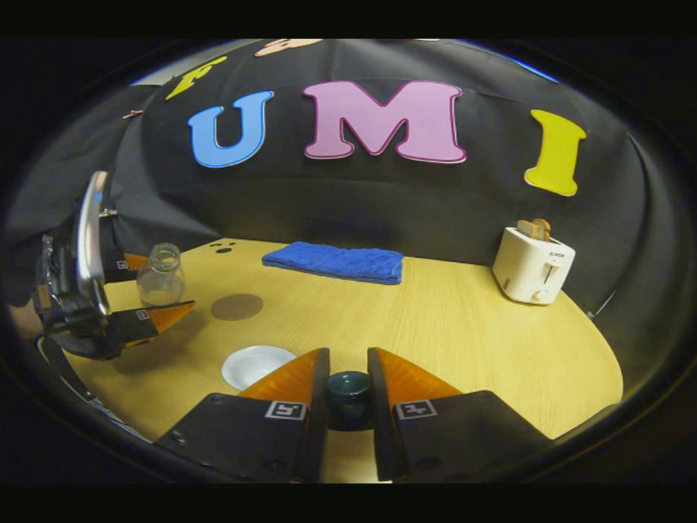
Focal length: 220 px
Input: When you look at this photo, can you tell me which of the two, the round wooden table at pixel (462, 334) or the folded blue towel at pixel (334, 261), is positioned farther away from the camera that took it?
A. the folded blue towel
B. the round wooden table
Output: A. the folded blue towel
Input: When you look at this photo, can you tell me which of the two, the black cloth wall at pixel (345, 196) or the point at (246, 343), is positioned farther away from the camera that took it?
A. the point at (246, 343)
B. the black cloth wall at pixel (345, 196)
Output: B. the black cloth wall at pixel (345, 196)
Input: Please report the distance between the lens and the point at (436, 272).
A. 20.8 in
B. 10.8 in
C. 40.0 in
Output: A. 20.8 in
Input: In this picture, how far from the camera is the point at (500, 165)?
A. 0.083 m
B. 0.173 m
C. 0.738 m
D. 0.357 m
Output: D. 0.357 m
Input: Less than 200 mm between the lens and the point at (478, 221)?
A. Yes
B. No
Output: B. No
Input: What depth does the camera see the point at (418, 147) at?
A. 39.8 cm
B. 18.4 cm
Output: A. 39.8 cm
